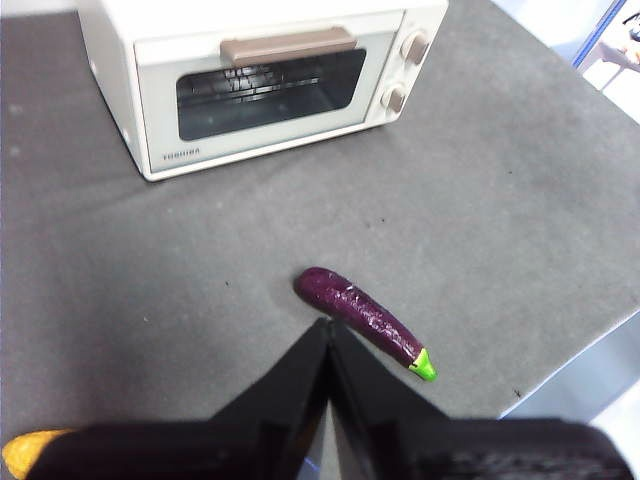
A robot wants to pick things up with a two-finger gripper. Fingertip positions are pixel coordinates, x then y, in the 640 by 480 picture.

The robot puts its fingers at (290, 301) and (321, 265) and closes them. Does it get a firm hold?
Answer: No

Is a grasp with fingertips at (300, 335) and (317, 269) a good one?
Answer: No

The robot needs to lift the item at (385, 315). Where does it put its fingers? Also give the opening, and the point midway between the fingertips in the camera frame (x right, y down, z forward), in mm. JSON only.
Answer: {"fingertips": [[345, 349], [359, 282]], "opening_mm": 82, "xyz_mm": [27, 78, 483]}

